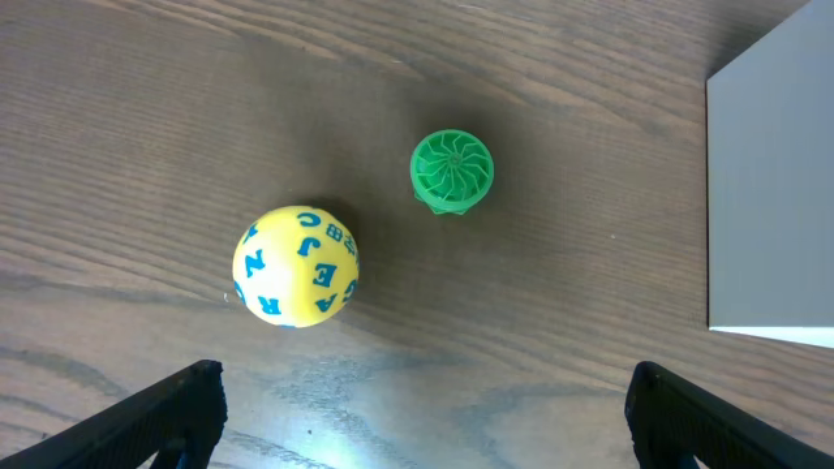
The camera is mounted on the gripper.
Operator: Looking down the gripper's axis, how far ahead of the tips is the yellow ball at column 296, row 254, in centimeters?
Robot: 10.8 cm
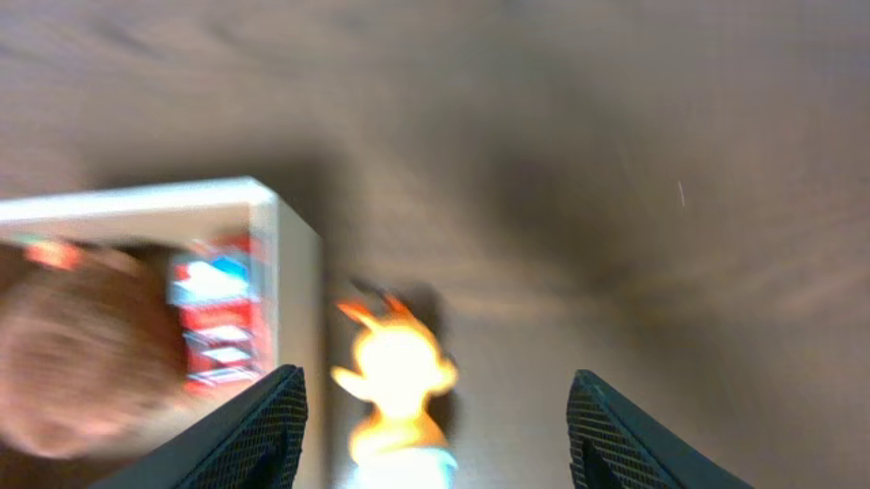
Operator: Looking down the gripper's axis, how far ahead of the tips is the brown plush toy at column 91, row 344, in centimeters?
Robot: 10.8 cm
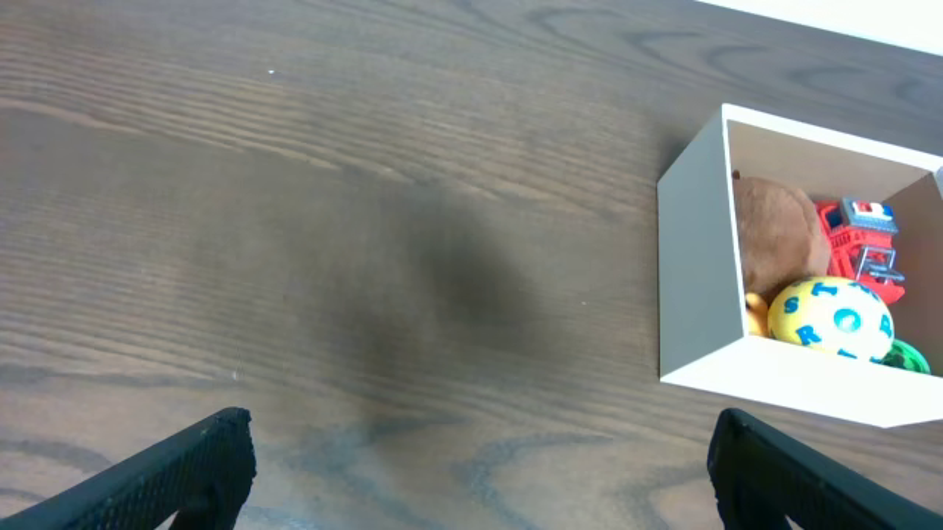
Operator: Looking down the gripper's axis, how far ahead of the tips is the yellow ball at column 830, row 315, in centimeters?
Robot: 17.2 cm
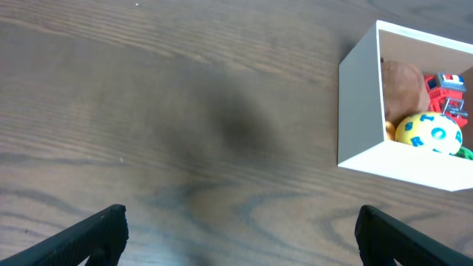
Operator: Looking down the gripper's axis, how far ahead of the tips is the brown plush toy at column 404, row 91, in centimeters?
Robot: 23.4 cm
